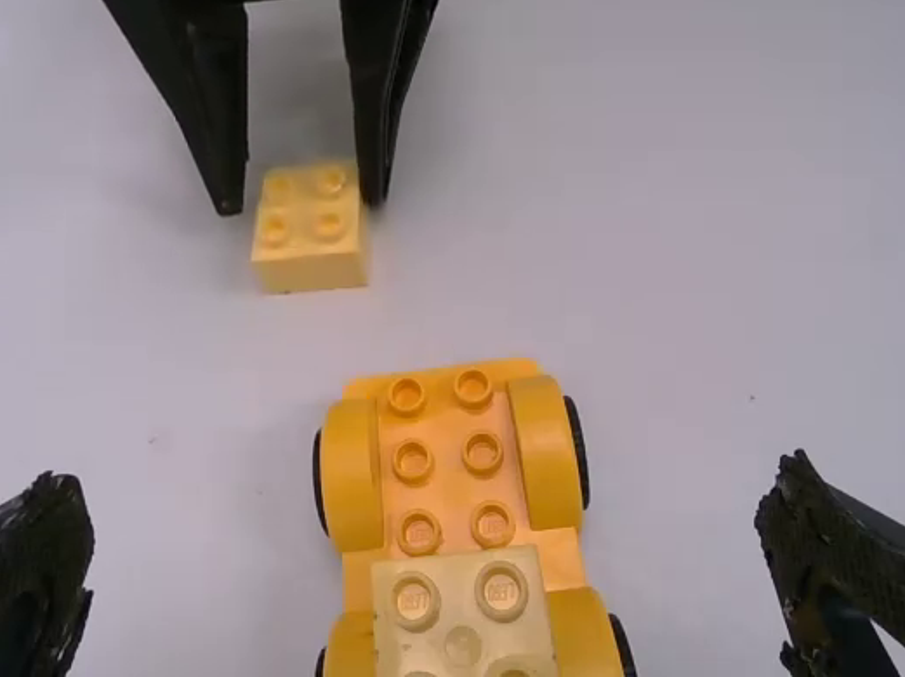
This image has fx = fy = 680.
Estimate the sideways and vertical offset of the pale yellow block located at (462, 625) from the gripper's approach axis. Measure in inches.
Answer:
right: 0.3 in, then down: 1.5 in
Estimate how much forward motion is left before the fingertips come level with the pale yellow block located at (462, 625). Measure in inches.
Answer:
0.4 in
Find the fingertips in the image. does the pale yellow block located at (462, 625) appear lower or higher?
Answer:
lower
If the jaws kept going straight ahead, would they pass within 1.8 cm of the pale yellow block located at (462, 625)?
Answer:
no
